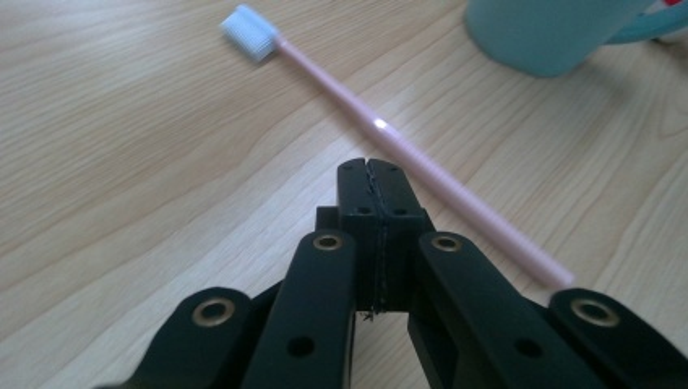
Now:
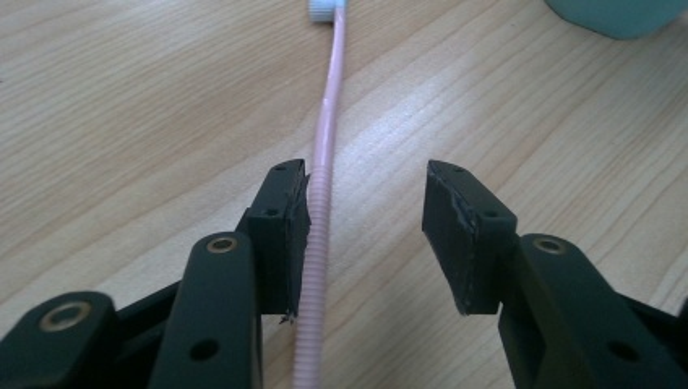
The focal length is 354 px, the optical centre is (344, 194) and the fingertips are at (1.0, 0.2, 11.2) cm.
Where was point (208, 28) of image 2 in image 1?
[156, 65]
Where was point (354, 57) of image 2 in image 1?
[300, 93]
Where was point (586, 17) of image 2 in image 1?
[511, 57]
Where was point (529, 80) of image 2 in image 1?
[464, 113]
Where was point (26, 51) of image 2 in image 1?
out of view
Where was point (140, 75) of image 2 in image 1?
[83, 110]
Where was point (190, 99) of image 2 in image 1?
[135, 133]
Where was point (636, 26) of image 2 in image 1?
[554, 66]
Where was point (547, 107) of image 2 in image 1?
[481, 137]
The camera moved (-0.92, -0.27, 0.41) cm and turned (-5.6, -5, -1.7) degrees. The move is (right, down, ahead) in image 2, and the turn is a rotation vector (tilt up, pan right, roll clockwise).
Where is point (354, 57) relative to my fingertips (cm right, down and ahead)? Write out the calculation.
In image 1: (300, 93)
Lens distortion: small
With the camera's turn undone = (300, 93) rotated by (5.6, 5, 1.7) degrees = (334, 54)
Shift in x = 334 - 354 = -20 px
Pixels from centre = 334 - 344 = -10 px
Depth = (focal length * move right - pixels from centre * move ahead) / shift = (354 * (-0.92) - (-10) * 0.41) / (-20) = (-325.68 - (-4.1)) / (-20) = -321.58 / (-20) = 16.1 cm
Right of the camera = (x - centre x) * depth / focal length = (354 - 344) * 16.1 / 354 = 0.5 cm
Down from the camera = (y - centre y) * depth / focal length = (57 - 194) * 16.1 / 354 = -6.2 cm
Offset = (right, down, depth) - fingertips = (0.5, -6.2, 16.1) - (1.0, 0.2, 11.2) = (-0.5, -6.4, 4.9) cm
Between the fingers? no
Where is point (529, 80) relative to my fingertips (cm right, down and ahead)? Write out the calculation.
In image 1: (464, 113)
Lens distortion: small, but there's too little parallax to triangulate reliably
Estimated depth ~ 16.2 cm
Right of the camera ~ 8.6 cm
Down from the camera ~ -5.3 cm
Offset = (right, down, depth) - fingertips = (8.6, -5.3, 16.2) - (1.0, 0.2, 11.2) = (7.6, -5.5, 5.0) cm
Between the fingers? no
